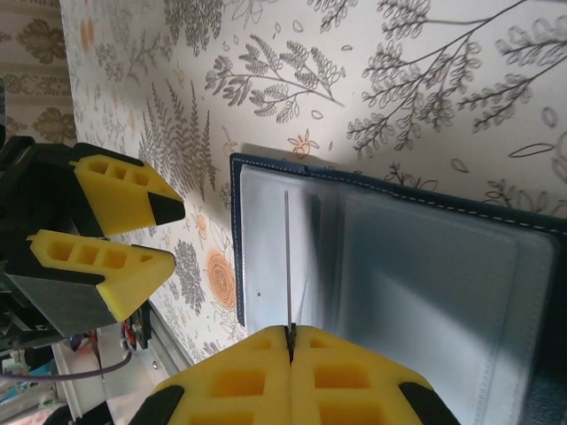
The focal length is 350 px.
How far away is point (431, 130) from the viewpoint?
0.10 m

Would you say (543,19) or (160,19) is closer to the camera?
(543,19)

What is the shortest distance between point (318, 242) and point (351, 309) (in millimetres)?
29

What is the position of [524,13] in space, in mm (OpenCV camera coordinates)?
(57, -47, 82)

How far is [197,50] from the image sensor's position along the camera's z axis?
20.8cm

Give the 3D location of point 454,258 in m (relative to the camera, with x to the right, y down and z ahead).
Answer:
(0.048, 0.013, 0.097)

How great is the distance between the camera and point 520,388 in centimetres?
8.8

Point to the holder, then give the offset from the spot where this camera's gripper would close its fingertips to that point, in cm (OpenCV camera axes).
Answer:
(425, 283), offset (4.2, -1.4, 1.2)

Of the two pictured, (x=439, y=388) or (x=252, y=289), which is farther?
(x=252, y=289)

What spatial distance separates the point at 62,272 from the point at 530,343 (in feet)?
0.56

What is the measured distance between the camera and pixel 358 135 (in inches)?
4.96

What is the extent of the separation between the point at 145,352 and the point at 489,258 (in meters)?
0.45

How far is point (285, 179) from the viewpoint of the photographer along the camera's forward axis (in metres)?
0.15

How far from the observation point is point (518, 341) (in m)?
0.09

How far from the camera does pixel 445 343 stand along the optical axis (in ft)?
0.34

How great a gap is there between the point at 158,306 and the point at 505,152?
36.0cm

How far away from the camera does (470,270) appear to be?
94 mm
